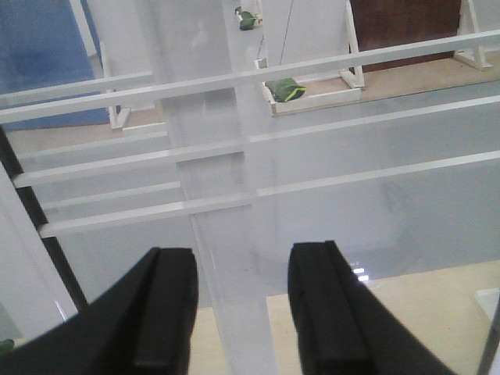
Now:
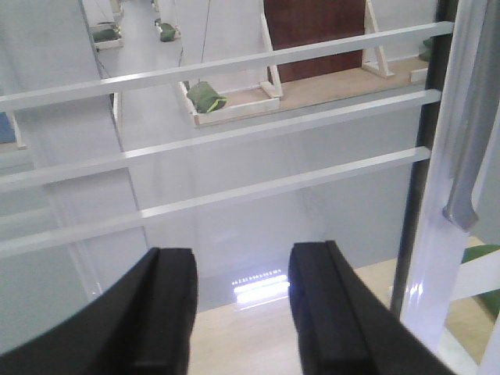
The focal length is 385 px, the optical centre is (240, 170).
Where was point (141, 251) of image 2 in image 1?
[254, 229]
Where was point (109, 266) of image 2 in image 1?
[226, 240]
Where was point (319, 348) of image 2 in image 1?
on the gripper
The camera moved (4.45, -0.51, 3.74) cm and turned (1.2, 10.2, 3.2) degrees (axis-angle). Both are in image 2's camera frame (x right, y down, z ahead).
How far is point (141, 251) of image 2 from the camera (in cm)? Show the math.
In image 1: (254, 229)
Lens distortion: small
With the camera's turn undone = (254, 229) rotated by (-1.2, -10.2, -3.2) degrees = (189, 239)
Disparity in x = 189 - 141 = 48 px
Pixels from centre = 189 - 240 = -51 px
Depth = (focal length × move right - pixels from centre × move ahead) / disparity = (385 × 4.45 - (-51) × 3.74) / 48 = (1713.25 - (-190.74)) / 48 = 1903.99 / 48 = 39.7 cm
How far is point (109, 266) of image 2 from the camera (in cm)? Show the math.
In image 1: (226, 240)
Lens distortion: small
With the camera's turn undone = (226, 240) rotated by (-1.2, -10.2, -3.2) degrees = (160, 253)
Disparity in x = 160 - 109 = 51 px
Pixels from centre = 160 - 240 = -80 px
Depth = (focal length × move right - pixels from centre × move ahead) / disparity = (385 × 4.45 - (-80) × 3.74) / 51 = (1713.25 - (-299.2)) / 51 = 2012.45 / 51 = 39.5 cm
